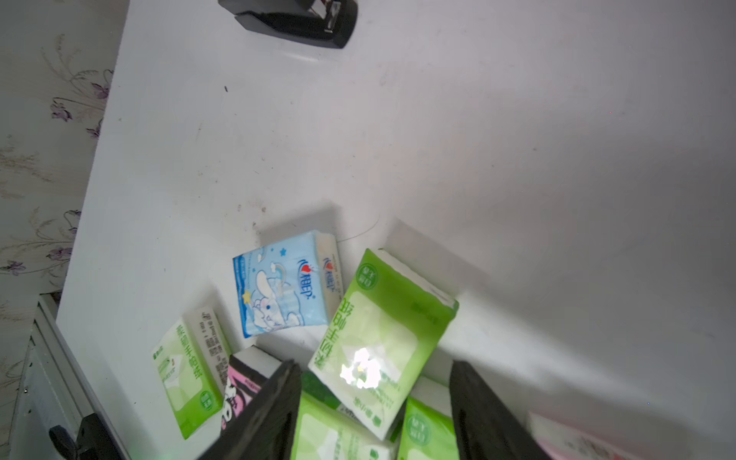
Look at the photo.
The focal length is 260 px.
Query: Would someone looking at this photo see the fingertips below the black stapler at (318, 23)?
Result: yes
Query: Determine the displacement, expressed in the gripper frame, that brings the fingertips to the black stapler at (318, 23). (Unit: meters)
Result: left by 0.034 meters, then up by 0.125 meters, then forward by 0.142 meters
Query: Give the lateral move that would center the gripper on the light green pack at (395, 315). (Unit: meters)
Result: right by 0.012 meters
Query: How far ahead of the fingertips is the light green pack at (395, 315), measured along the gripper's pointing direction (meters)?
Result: around 0.030 meters
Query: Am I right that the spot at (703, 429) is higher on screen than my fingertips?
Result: no
